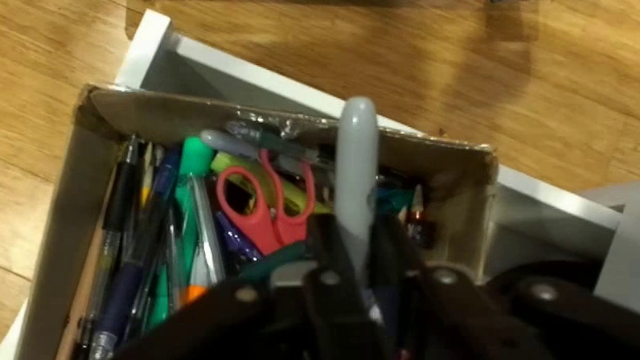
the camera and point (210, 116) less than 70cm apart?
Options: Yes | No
Yes
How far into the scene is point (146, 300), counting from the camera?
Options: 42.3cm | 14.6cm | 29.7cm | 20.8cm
29.7cm
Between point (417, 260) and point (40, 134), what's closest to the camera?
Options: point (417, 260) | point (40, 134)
point (417, 260)
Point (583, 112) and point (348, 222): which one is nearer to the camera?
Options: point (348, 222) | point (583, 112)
point (348, 222)
